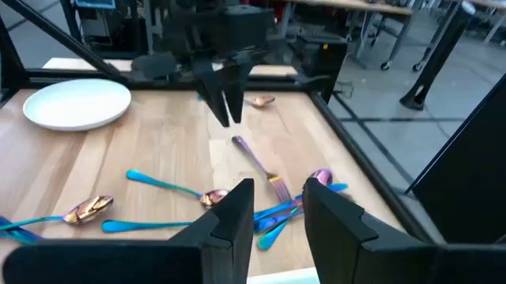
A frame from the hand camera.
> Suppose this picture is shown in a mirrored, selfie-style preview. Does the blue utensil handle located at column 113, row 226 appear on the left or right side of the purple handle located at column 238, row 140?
right
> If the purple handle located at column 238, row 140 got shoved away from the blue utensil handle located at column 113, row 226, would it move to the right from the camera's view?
yes
